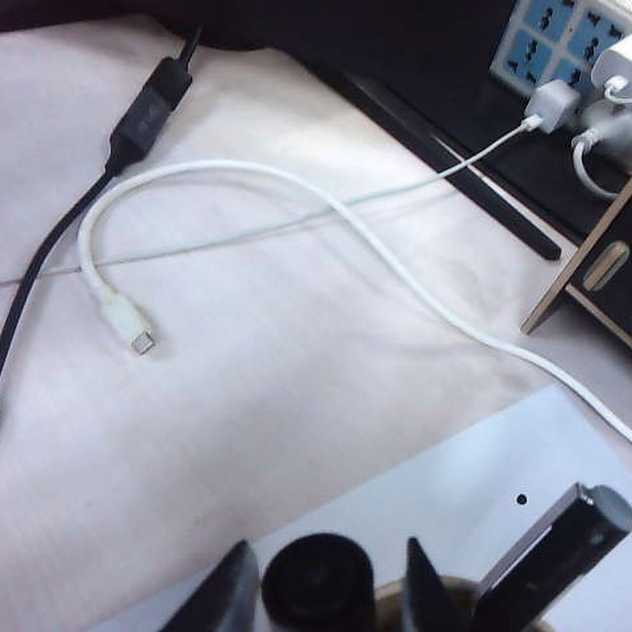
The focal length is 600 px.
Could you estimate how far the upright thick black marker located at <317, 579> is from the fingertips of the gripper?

0.3 inches

